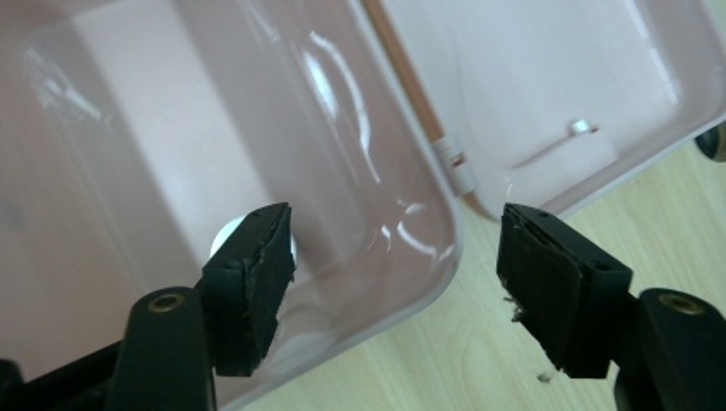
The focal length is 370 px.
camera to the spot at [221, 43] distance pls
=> 23.4 cm
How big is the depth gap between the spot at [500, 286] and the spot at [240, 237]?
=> 17.7 cm
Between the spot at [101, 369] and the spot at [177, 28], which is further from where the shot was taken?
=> The spot at [177, 28]
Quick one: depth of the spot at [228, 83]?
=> 23.4 cm
